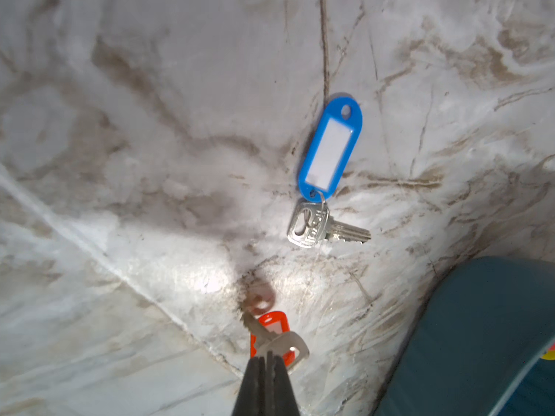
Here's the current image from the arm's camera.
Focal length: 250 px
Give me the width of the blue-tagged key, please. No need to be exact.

0.02 metres

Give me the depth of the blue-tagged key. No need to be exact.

0.12 metres

